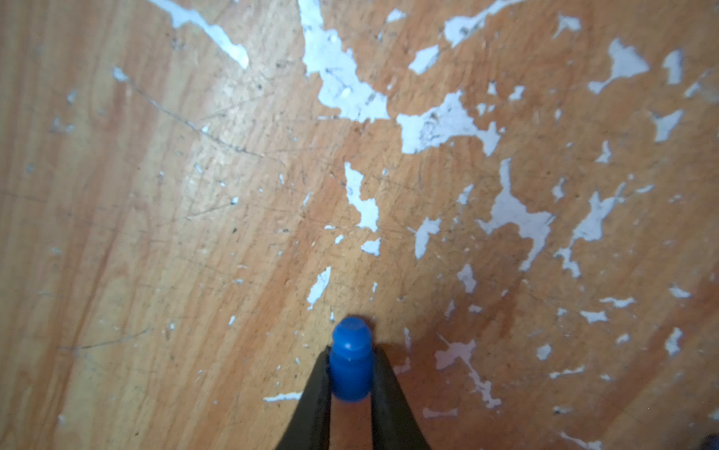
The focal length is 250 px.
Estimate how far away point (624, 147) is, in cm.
8.0
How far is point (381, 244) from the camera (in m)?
0.087
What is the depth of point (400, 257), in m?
0.088
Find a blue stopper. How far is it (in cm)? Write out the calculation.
Pixel: (350, 355)
Endpoints: (329, 359), (373, 359)
Size in pixels = 373 - 329 = 44 px
Actual size: about 1.5 cm
Distance from the camera = focal length * actual size / size in pixels = 250 * 1.5 / 44 = 8.5 cm
